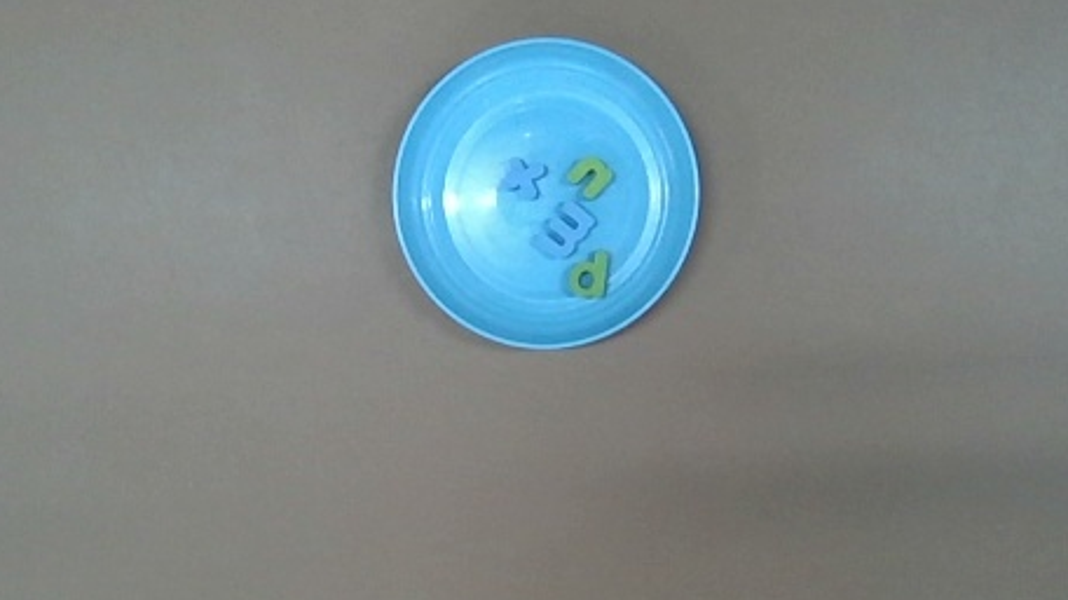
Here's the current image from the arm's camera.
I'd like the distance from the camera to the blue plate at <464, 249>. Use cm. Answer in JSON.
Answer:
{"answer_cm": 61.4}
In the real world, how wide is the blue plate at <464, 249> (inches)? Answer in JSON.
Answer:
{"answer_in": 7.9}
